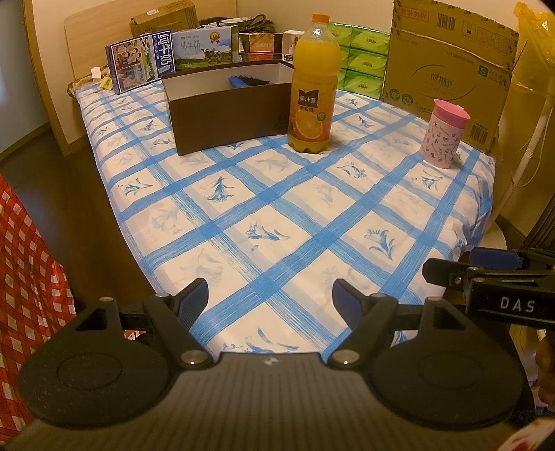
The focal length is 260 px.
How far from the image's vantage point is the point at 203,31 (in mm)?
852

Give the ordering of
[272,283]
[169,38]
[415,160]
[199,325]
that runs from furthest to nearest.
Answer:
1. [169,38]
2. [415,160]
3. [272,283]
4. [199,325]

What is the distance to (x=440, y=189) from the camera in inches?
16.92

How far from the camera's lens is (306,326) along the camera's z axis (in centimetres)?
26.0

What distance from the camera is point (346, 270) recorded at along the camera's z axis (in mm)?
310

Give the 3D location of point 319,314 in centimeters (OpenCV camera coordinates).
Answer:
(5.3, 10.4, 26.9)

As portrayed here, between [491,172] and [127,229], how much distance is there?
2.761 ft

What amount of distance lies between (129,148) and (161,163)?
12.8cm

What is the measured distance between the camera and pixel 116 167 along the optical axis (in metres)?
0.464

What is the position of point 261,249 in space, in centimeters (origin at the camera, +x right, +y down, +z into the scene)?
(-1.3, 3.8, 33.2)

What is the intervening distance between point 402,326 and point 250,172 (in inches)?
15.36

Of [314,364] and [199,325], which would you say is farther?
[199,325]

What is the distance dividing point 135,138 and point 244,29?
1.305 meters

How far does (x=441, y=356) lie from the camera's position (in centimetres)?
5.1

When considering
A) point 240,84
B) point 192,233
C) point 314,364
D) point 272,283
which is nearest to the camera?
point 314,364

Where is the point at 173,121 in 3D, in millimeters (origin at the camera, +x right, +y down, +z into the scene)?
(-177, -181, 428)

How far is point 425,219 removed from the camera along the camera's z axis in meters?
0.372

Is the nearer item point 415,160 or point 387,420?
point 387,420

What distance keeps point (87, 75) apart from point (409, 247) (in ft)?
6.090

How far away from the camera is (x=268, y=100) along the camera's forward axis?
0.478 metres

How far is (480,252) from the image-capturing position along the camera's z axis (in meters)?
0.181

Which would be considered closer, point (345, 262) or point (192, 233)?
point (345, 262)

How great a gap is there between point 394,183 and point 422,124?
374 mm
